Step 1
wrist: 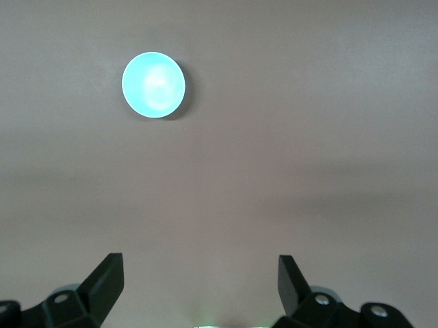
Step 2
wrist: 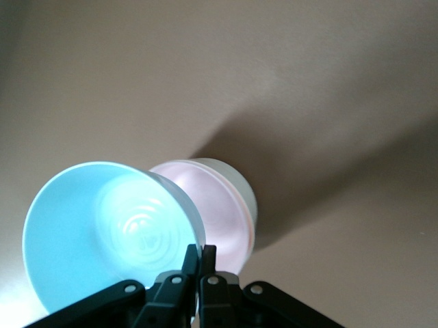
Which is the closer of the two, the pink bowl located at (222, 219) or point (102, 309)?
Point (102, 309)
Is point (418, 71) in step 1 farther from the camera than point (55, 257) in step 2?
Yes
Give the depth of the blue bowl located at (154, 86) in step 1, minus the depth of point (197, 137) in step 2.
267 millimeters
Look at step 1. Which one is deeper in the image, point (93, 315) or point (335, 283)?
Point (335, 283)
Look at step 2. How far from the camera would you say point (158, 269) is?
198 millimeters
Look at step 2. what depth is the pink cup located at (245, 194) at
238 millimeters
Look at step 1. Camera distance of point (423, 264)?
603 millimeters
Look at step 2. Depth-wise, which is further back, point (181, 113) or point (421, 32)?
Point (181, 113)
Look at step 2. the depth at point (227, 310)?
93 millimeters
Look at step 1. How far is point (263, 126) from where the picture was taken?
549 millimeters
